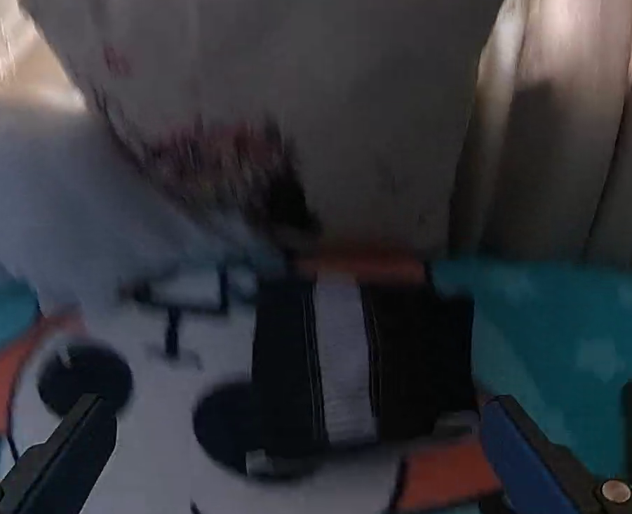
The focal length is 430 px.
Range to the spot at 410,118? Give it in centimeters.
29.1

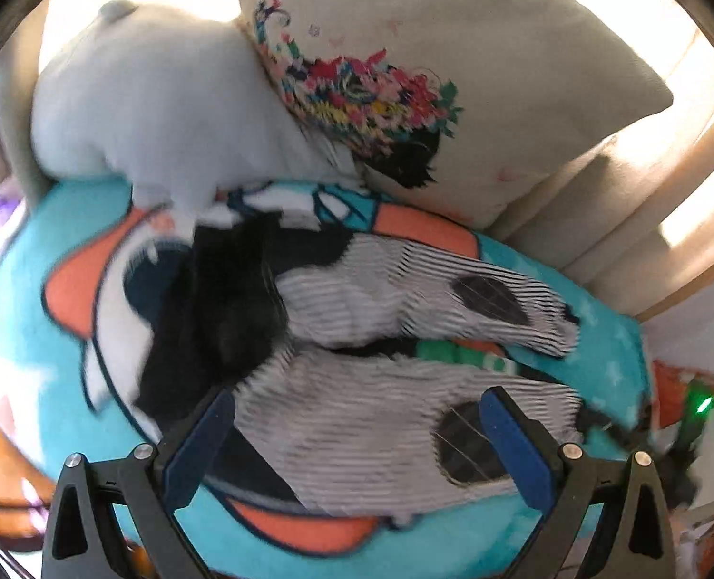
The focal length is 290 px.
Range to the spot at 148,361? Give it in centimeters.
17.8

